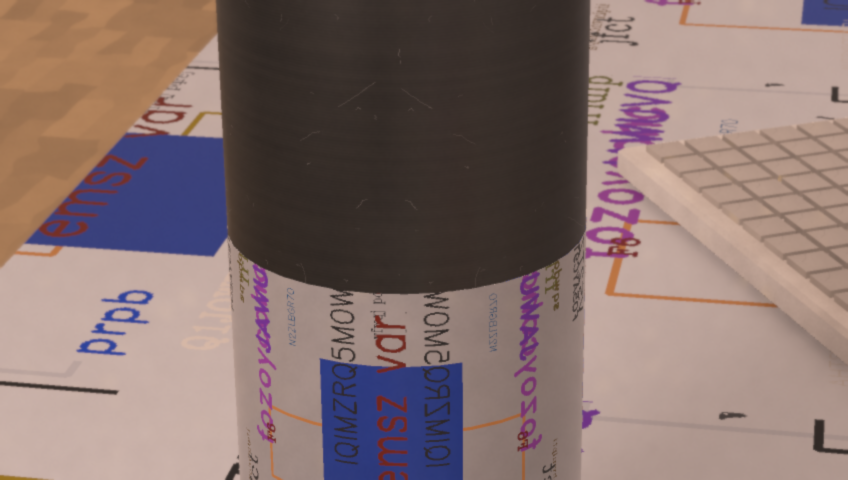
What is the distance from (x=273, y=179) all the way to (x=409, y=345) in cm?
4.9

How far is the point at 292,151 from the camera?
475 mm

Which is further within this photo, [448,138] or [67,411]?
[67,411]

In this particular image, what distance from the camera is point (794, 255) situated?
0.840 meters

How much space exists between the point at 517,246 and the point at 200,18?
114.97 inches

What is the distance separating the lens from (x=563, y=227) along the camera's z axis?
0.496 meters

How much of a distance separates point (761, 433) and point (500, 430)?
0.261 meters

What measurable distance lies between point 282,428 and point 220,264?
1.241ft

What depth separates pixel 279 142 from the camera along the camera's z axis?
47.6cm

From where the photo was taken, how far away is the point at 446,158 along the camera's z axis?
46.8 cm

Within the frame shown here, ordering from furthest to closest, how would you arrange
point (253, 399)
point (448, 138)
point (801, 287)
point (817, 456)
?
point (801, 287) → point (817, 456) → point (253, 399) → point (448, 138)

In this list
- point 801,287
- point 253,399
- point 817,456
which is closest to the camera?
point 253,399

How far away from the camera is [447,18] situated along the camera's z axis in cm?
45.6

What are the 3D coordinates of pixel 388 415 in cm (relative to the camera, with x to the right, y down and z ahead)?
(-0.8, 4.1, 49.3)

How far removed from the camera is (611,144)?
3.295ft

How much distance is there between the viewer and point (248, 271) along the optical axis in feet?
1.641

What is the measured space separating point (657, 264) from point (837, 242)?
74mm

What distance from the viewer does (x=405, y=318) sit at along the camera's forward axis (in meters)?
0.482

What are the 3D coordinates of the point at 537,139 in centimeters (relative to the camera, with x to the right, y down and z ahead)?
(2.6, -2.3, 47.8)

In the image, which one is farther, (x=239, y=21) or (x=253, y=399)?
(x=253, y=399)

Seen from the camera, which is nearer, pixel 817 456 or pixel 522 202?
pixel 522 202

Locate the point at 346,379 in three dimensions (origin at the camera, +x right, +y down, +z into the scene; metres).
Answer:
(-0.018, 0.032, 0.491)

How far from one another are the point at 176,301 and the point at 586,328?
16.4cm
